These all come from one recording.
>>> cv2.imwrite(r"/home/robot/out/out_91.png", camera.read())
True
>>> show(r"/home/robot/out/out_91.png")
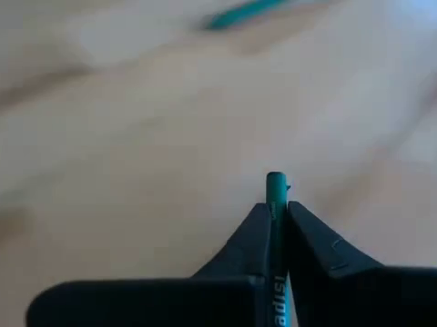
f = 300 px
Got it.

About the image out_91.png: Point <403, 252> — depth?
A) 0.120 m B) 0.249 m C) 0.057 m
A
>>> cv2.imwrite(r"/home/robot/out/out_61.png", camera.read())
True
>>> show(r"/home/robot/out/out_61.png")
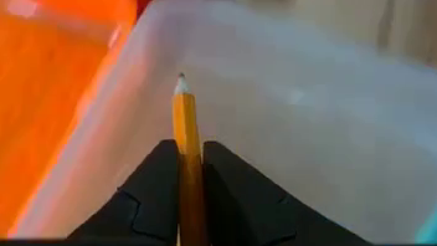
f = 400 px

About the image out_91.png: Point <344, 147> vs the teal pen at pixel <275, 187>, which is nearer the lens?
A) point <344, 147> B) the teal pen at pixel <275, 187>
B
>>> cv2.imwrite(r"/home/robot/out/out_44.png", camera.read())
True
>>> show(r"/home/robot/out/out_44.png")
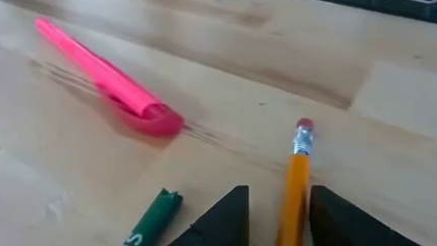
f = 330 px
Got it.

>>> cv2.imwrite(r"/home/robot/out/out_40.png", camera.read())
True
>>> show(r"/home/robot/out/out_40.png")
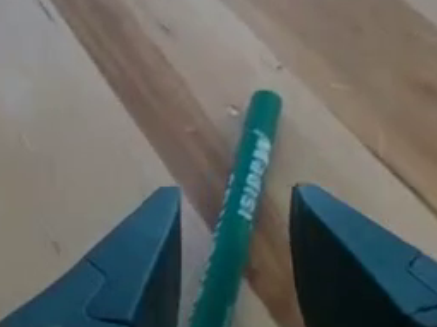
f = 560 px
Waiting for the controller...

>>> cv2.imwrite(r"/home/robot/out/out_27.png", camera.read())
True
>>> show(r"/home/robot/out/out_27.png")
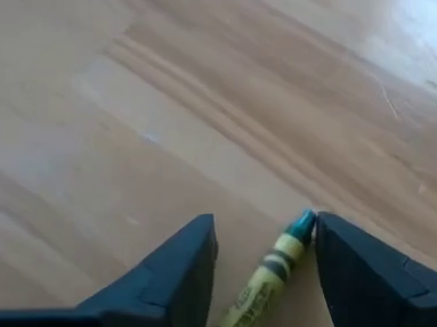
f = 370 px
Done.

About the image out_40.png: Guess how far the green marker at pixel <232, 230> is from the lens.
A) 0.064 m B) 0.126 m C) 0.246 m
B
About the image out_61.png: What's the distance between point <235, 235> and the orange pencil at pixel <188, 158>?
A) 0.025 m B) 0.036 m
A
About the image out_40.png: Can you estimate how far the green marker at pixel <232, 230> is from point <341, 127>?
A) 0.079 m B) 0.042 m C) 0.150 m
B
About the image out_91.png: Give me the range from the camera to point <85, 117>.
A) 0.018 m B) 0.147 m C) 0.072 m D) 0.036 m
B
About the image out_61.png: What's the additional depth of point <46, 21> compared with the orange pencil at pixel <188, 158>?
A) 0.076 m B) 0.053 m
A
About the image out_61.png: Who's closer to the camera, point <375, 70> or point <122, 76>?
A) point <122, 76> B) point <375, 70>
A
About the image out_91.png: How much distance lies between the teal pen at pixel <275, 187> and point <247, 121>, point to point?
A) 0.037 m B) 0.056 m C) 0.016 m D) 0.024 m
B
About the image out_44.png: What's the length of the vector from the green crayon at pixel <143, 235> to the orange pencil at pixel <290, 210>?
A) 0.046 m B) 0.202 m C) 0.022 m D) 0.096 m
A
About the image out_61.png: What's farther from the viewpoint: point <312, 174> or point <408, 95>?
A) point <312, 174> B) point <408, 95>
B
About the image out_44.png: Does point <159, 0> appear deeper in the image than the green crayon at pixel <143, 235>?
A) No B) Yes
B
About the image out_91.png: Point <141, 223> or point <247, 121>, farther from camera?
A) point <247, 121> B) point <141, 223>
A
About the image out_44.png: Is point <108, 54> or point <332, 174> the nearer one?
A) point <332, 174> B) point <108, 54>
A
